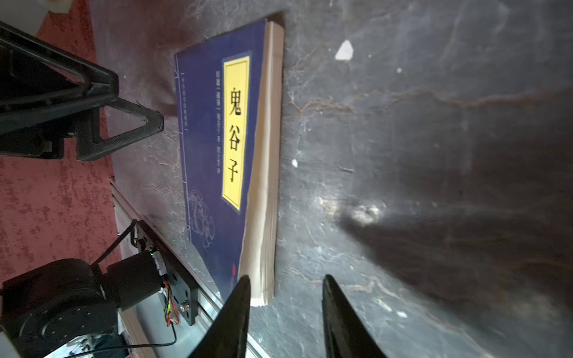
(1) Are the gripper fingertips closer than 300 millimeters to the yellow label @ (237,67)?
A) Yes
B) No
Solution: A
